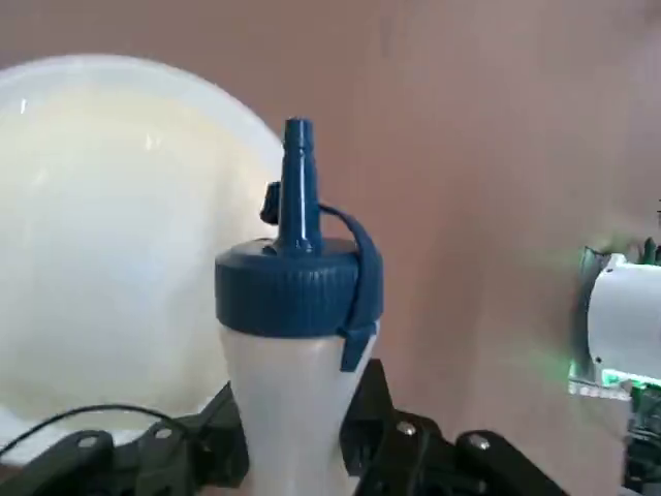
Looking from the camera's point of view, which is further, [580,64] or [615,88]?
[615,88]

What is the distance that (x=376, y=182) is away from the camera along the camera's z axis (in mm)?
298

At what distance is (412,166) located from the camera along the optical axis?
0.322 meters

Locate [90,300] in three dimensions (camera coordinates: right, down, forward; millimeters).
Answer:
(-113, 22, 184)

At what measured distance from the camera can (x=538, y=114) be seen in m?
0.451

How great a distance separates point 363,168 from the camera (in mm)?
290

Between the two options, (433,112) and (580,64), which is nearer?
(433,112)

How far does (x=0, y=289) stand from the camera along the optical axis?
162 millimetres

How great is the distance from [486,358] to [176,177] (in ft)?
1.094

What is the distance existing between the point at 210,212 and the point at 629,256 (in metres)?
0.639

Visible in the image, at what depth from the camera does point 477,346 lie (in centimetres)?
38.4

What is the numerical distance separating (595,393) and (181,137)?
25.26 inches

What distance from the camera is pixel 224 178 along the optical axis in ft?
0.715

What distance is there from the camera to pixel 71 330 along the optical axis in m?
0.179

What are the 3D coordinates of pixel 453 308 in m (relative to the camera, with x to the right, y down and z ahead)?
(0.108, 0.051, 0.360)

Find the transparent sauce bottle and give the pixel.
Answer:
[291,389]

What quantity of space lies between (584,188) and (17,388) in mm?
611

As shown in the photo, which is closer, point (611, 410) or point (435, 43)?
point (435, 43)
